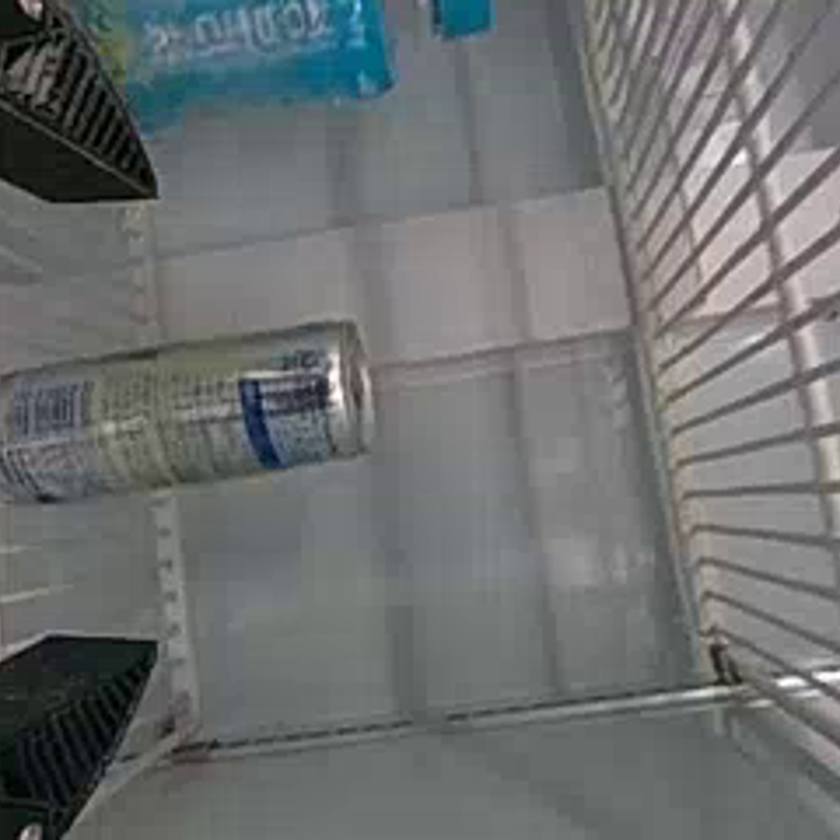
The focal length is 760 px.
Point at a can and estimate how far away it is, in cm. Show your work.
Location: (222, 411)
Endpoints: (168, 346), (189, 481)
Span in the image = √((189 - 168)² + (481 - 346)²) = 137 px
True span ≈ 4.9 cm
Distance = focal length · true span / span in the image = 760 · 4.9 / 137 = 27.2 cm
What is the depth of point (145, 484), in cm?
27.9
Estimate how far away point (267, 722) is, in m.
0.411
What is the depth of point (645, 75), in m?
0.361
